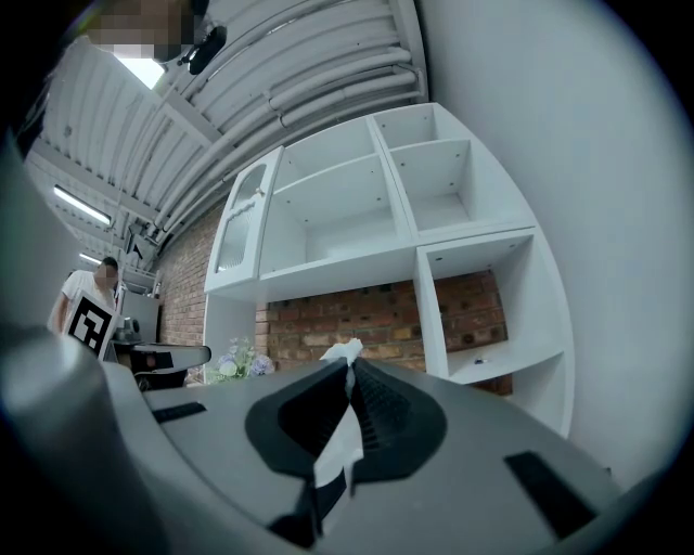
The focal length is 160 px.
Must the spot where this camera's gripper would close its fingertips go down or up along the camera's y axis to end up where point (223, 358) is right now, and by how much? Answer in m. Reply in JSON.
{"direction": "down", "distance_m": 0.157}

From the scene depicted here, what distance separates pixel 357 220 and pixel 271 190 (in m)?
0.34

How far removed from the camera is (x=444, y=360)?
0.23 m

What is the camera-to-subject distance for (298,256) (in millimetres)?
613

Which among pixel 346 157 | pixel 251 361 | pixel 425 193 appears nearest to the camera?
pixel 251 361

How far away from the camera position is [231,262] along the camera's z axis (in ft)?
1.51

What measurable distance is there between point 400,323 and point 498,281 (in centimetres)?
34.3

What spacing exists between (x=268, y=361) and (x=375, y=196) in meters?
0.65

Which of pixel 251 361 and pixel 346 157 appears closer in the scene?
pixel 251 361

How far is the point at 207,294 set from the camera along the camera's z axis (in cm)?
47.7

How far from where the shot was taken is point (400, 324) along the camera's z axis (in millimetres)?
537

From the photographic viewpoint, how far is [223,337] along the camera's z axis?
499 millimetres

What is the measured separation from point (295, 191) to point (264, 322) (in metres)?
0.61

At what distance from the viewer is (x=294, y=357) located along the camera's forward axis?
2.069 ft

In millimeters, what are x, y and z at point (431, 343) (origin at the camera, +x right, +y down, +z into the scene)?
(159, 129, 292)

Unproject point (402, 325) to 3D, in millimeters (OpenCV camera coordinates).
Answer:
(180, 163, 533)

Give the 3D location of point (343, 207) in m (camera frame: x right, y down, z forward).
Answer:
(-0.027, -0.271, 0.601)

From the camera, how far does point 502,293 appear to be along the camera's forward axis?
15.01 inches

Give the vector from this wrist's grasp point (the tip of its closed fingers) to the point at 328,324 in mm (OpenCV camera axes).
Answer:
(-79, 130, 516)

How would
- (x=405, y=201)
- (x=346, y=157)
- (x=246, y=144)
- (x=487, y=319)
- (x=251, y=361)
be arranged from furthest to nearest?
(x=246, y=144) > (x=346, y=157) > (x=487, y=319) > (x=251, y=361) > (x=405, y=201)

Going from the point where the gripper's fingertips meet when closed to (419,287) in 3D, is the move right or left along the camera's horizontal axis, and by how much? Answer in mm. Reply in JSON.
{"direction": "right", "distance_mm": 173}

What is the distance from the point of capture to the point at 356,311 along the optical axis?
0.60 meters

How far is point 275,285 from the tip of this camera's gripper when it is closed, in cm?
41.3

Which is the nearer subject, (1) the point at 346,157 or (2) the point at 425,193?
(2) the point at 425,193

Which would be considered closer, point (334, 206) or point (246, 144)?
point (334, 206)

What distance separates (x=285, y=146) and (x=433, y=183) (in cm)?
120.4

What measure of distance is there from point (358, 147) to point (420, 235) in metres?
0.59
